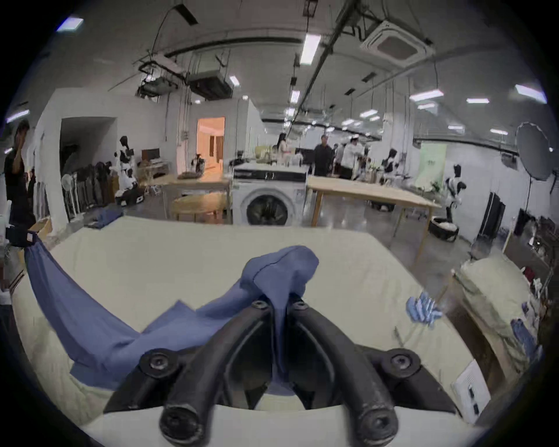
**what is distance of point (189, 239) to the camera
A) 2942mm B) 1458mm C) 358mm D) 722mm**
D) 722mm

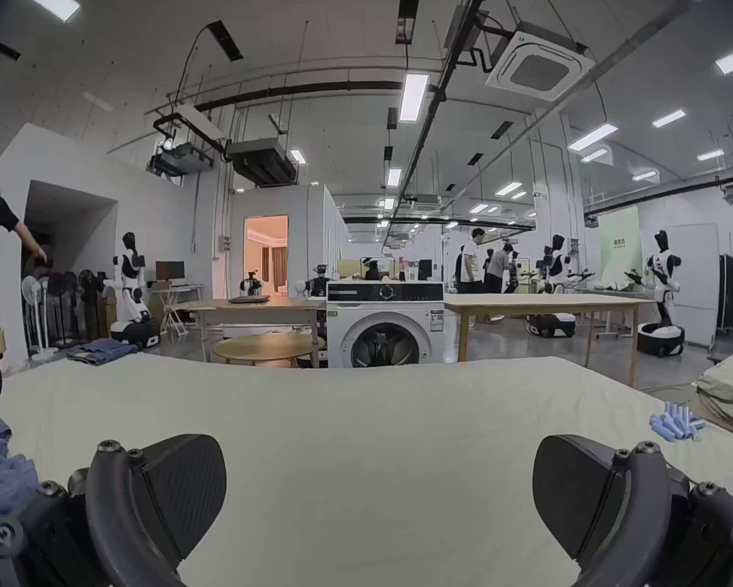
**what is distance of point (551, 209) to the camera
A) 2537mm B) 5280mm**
B) 5280mm

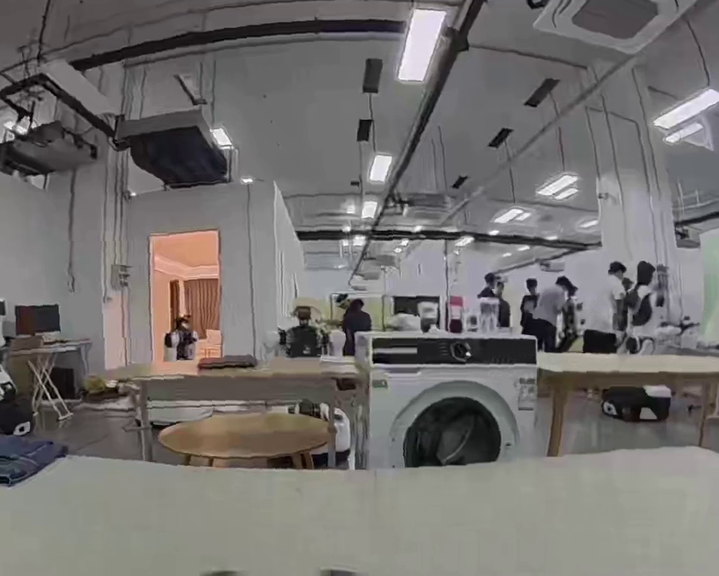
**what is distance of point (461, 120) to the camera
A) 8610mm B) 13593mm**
A) 8610mm

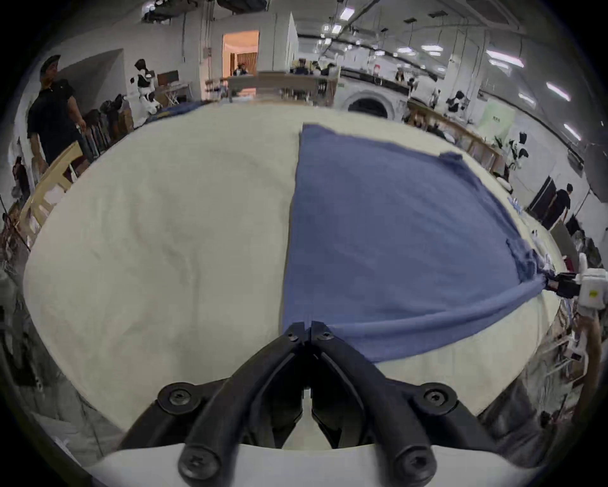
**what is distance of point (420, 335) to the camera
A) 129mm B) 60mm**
A) 129mm

